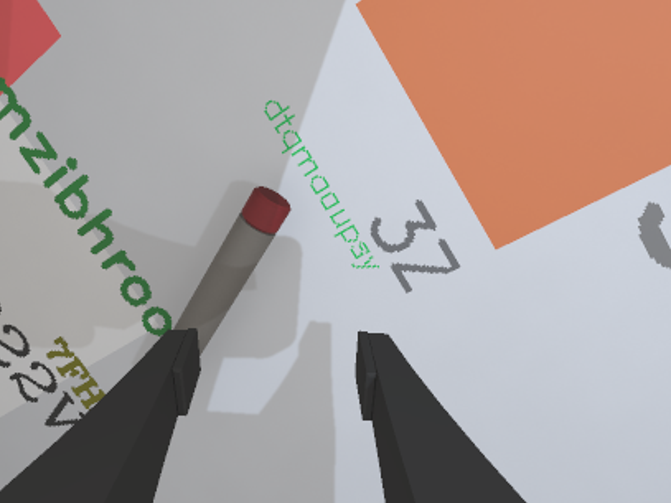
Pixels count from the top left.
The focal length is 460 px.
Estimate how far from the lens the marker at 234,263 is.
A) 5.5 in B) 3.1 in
A)
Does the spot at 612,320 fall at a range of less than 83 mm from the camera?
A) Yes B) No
B)
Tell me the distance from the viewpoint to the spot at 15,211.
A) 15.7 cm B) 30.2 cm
A)
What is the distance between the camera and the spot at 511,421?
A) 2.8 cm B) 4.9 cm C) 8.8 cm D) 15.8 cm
D)
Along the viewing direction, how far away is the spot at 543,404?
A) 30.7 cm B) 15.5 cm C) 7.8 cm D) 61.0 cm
B)
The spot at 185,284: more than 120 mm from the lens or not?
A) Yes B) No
A)
